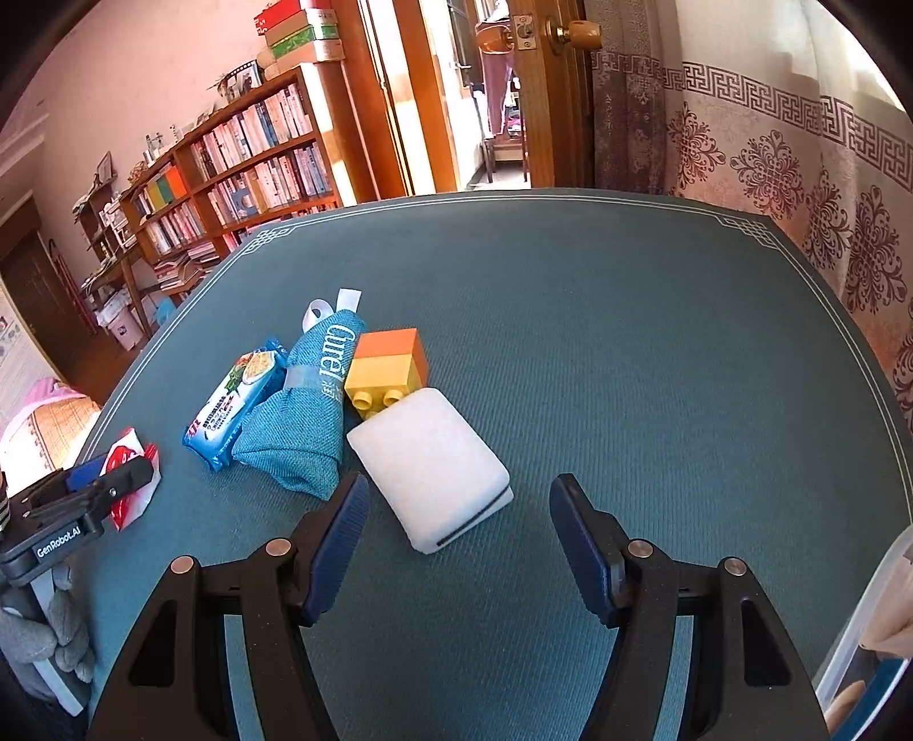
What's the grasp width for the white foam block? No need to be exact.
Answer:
4 cm
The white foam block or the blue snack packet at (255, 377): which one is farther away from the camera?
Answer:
The blue snack packet
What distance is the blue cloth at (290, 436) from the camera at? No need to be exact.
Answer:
14 cm
